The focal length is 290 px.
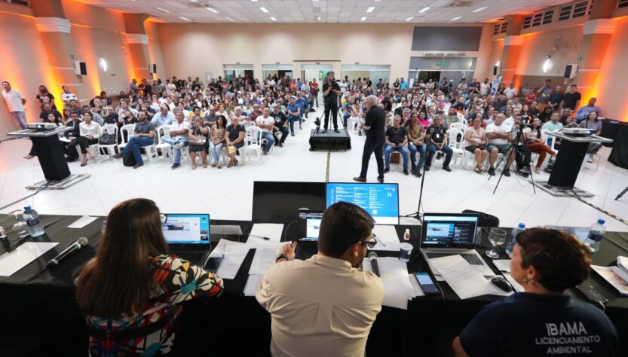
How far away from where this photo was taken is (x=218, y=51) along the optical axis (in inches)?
667

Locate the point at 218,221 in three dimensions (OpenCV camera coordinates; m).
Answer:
(-0.80, 0.35, 2.43)

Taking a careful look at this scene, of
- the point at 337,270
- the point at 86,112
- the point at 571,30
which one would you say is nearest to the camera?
the point at 337,270

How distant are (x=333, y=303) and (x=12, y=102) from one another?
37.6 ft

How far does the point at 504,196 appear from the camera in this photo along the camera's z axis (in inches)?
193

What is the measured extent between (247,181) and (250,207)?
1.10 metres

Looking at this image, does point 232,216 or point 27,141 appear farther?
point 27,141

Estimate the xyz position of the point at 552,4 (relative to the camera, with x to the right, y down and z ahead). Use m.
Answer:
(8.96, -6.54, 10.98)

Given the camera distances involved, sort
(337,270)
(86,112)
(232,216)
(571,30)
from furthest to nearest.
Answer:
(571,30) > (86,112) > (232,216) > (337,270)

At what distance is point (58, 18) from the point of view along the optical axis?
9.18 m

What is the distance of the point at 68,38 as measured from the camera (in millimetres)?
9656

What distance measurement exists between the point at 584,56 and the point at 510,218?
9.49 m

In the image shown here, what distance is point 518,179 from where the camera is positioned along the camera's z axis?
5652 mm

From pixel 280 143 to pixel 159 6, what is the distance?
338 inches

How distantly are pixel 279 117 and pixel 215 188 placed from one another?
3.51 m

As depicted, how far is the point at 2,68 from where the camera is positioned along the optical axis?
8250 millimetres

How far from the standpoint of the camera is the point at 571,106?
9.68 m

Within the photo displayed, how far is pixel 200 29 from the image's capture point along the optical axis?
16547 mm

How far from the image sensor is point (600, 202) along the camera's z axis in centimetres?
470

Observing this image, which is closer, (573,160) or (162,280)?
(162,280)

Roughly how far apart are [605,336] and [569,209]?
14.5ft

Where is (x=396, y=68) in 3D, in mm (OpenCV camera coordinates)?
(4856, -6467, 17094)

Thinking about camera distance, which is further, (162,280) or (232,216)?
(232,216)
